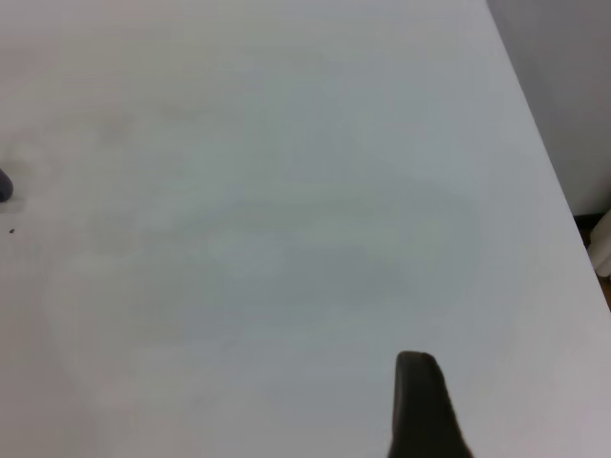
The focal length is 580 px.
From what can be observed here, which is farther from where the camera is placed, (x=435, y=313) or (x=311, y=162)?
(x=311, y=162)

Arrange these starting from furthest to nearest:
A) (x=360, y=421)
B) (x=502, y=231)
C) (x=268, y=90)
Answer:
(x=268, y=90) → (x=502, y=231) → (x=360, y=421)

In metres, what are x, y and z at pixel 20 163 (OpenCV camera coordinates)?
(-0.270, -0.068, 0.566)

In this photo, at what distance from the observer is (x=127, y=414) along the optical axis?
457 mm

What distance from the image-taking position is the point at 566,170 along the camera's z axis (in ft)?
4.393

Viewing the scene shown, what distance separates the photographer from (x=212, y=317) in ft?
1.623

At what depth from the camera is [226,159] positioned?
1.873 feet

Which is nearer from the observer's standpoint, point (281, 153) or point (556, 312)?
point (556, 312)

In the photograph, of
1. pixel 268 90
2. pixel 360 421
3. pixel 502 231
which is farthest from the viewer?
pixel 268 90

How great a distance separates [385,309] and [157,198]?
0.772 ft

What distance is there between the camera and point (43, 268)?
514 millimetres

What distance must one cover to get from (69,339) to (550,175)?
1.523 ft

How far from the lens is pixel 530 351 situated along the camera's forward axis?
0.485 meters

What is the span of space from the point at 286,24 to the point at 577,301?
41.9 cm

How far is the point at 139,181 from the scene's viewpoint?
1.830 ft

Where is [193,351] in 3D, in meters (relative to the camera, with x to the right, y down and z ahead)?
(-0.088, 0.097, 0.481)

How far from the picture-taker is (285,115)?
0.597 meters

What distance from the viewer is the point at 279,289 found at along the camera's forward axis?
50.8cm

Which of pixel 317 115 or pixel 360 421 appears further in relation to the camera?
pixel 317 115

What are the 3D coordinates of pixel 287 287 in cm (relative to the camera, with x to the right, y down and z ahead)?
(-1.1, 4.7, 50.8)

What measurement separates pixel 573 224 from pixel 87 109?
1.599 ft

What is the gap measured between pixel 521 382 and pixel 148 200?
1.192 ft

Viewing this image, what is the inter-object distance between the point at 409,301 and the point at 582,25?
69.9 centimetres
